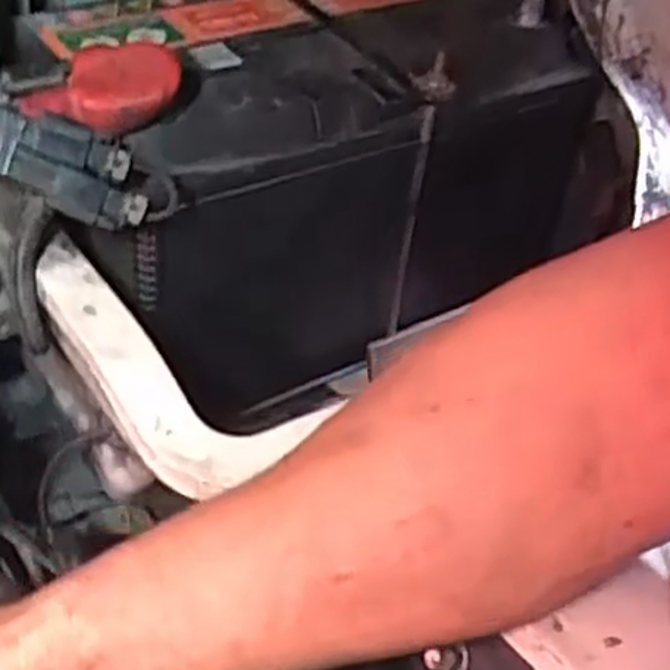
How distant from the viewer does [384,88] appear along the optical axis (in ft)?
1.645

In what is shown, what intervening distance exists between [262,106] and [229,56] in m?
0.059

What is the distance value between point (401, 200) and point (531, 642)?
289 mm

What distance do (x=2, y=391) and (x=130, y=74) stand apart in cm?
36.6

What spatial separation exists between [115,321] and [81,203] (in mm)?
51

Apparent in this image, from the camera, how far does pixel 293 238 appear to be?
516 mm

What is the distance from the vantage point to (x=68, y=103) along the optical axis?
0.417 metres

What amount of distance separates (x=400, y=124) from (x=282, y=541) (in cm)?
26.7

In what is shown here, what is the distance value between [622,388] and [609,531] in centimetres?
4.4

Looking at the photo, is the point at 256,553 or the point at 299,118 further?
the point at 299,118

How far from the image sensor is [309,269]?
1.764 feet

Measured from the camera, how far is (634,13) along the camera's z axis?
0.589 m

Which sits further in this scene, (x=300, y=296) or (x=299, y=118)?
(x=300, y=296)

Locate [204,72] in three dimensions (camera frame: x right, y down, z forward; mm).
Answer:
(-67, -134, 497)

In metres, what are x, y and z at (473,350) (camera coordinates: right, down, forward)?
(0.042, 0.005, 0.295)

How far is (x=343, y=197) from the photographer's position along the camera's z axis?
51.6cm

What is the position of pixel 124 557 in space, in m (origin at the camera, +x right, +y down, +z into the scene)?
(-0.073, 0.077, 0.328)

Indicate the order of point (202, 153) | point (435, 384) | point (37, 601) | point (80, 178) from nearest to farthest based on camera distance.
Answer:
1. point (435, 384)
2. point (37, 601)
3. point (80, 178)
4. point (202, 153)

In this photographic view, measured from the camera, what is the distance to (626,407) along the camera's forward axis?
0.903 ft

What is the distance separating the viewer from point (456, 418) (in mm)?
289

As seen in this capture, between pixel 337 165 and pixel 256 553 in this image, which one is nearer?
pixel 256 553

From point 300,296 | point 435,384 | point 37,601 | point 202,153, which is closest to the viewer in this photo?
point 435,384

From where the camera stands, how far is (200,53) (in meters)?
0.509
